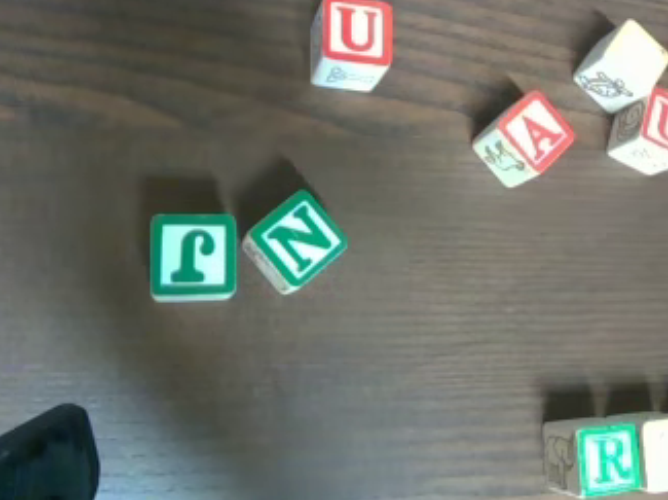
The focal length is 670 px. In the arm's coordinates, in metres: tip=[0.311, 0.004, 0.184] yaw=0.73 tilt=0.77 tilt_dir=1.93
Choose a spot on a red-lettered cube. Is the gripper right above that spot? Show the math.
Red-lettered cube: at (352, 36)
Spot straight below the gripper: (254, 400)
Gap right in the image ≈ 0.027 m
Gap up in the image ≈ 0.150 m
Image right, in the arm's axes = (cos(yaw), sin(yaw)) = (cos(0.73), sin(0.73)) = (0.745, 0.667)
Image up, in the arm's axes = (-sin(yaw), cos(yaw)) = (-0.667, 0.745)
Move = gap right · image right + gap up · image up = 0.027 · (0.745, 0.667) + 0.150 · (-0.667, 0.745) = (-0.080, 0.130) m
Goal = tip + move = (0.311, 0.004) + (-0.080, 0.130) = (0.231, 0.134) m
Length of the move = √((-0.080)² + 0.130²) = 0.153 m
Lined up (within 0.02 m)? 0.153 ≥ 0.02, so no
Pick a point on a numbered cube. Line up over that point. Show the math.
Numbered cube: at (192, 252)
Spot straight below the gripper: (254, 400)
Gap right in the image ≈ -0.030 m
Gap up in the image ≈ 0.054 m
Image right, in the arm's axes = (cos(yaw), sin(yaw)) = (cos(0.73), sin(0.73)) = (0.745, 0.667)
Image up, in the arm's axes = (-sin(yaw), cos(yaw)) = (-0.667, 0.745)
Move = gap right · image right + gap up · image up = -0.030 · (0.745, 0.667) + 0.054 · (-0.667, 0.745) = (-0.058, 0.020) m
Goal = tip + move = (0.311, 0.004) + (-0.058, 0.020) = (0.253, 0.024) m
Length of the move = √((-0.058)² + 0.020²) = 0.061 m
Already lined up (within 0.02 m)? 0.061 ≥ 0.02, so no
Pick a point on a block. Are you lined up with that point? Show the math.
Block: at (621, 70)
Spot straight below the gripper: (254, 400)
Gap right in the image ≈ 0.164 m
Gap up in the image ≈ 0.158 m
Image right, in the arm's axes = (cos(yaw), sin(yaw)) = (cos(0.73), sin(0.73)) = (0.745, 0.667)
Image up, in the arm's axes = (-sin(yaw), cos(yaw)) = (-0.667, 0.745)
Move = gap right · image right + gap up · image up = 0.164 · (0.745, 0.667) + 0.158 · (-0.667, 0.745) = (0.017, 0.227) m
Goal = tip + move = (0.311, 0.004) + (0.017, 0.227) = (0.328, 0.231) m
Length of the move = √(0.017² + 0.227²) = 0.228 m
Lined up (within 0.02 m)? 0.228 ≥ 0.02, so no
